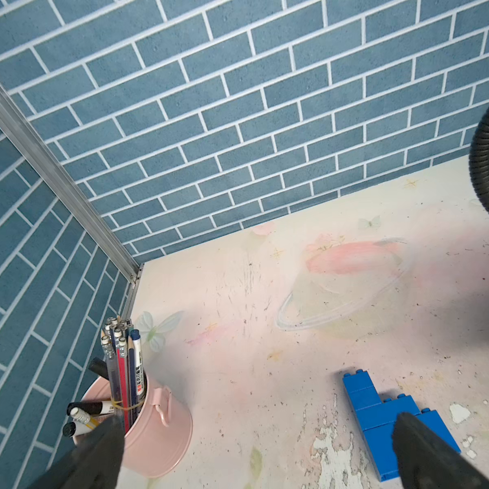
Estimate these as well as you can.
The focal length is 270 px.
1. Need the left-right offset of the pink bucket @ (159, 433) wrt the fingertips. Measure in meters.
It comes to 0.114 meters left.
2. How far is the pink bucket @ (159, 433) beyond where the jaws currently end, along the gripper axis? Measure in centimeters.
I'd say 13.8 centimeters.
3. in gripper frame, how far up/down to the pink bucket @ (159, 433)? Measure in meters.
You'd move 0.221 meters down.
